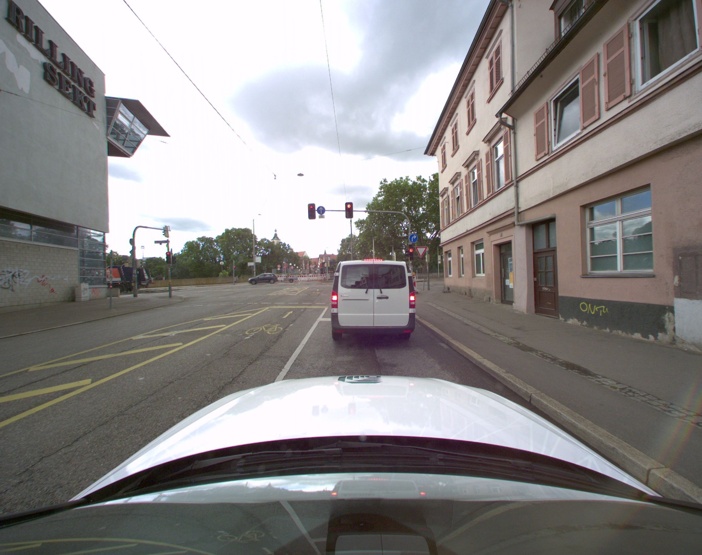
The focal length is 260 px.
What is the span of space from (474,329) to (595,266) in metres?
3.40

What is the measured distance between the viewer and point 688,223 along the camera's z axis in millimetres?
4632

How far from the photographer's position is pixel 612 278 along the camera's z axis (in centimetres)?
602

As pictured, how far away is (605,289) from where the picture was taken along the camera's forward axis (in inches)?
245

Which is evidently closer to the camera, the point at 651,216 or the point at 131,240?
the point at 651,216

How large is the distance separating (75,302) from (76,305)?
2.54m

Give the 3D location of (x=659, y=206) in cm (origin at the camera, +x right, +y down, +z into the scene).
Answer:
(585, -133, 506)

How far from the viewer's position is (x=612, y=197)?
6.10 meters

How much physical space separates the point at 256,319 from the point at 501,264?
1010 centimetres

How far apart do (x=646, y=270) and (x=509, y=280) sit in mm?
5346

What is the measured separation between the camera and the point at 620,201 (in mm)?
5991

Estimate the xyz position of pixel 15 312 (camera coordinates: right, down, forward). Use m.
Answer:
(-16.25, 1.70, 12.55)

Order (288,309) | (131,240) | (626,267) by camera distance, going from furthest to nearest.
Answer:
1. (131,240)
2. (288,309)
3. (626,267)

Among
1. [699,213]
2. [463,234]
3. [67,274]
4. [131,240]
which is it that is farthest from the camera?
[131,240]

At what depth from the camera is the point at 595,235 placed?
6.66m

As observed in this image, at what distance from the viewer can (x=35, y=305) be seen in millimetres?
14010

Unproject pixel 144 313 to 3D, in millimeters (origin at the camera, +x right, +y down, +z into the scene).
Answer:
(-9370, 1660, 11640)

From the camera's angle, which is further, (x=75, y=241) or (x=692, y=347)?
(x=75, y=241)

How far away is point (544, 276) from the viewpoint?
862 centimetres

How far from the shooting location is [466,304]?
1167cm

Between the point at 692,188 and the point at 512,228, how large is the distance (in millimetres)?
5288

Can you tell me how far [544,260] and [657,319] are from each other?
3.65 m

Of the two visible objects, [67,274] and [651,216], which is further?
[67,274]
